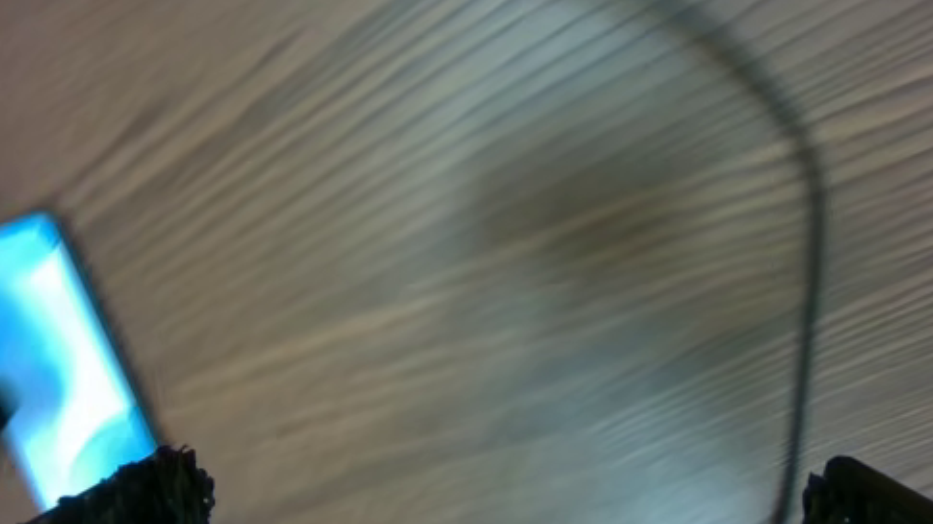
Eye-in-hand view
1. How far ahead along the tool axis is the phone at 8,292 from the TCP?
Options: 29.1 centimetres | 18.3 centimetres
18.3 centimetres
2. Could you tell me how far to the left or right the phone at 8,292 is from the fingers?
Options: 24.0 centimetres to the left | 24.0 centimetres to the right
24.0 centimetres to the left
